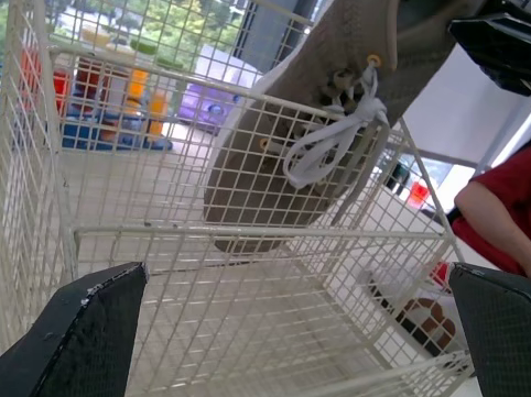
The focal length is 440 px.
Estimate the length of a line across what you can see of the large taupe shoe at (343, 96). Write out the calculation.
True size: about 7.4 cm
Edges: (287, 59), (387, 125)
Size in the image = sqrt((387 - 287)^2 + (125 - 59)^2) = 120 px
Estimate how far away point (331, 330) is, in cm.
38.4
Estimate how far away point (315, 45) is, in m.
0.249
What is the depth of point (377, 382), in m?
0.218
